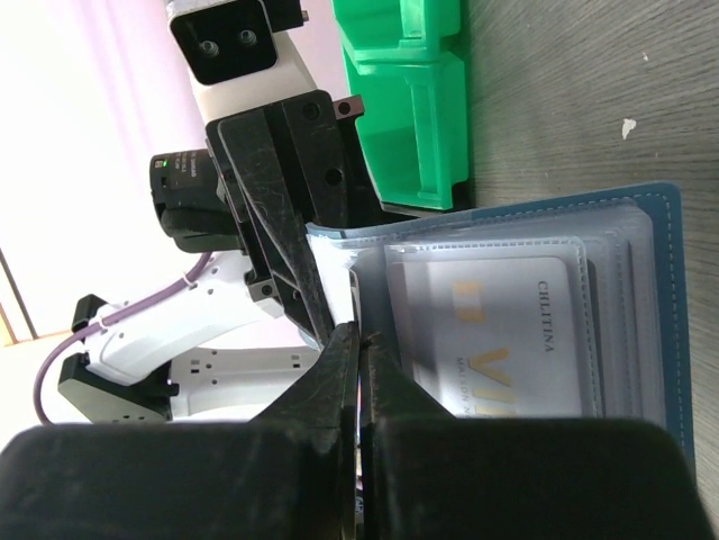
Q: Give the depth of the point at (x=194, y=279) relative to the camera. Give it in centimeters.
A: 40.1 cm
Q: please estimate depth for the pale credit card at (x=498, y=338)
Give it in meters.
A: 0.121 m
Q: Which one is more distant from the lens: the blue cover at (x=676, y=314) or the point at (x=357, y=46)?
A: The point at (x=357, y=46)
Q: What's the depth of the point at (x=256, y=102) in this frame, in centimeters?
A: 23.5 cm
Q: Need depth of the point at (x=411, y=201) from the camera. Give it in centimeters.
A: 42.3 cm
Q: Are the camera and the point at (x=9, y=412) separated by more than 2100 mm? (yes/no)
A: No
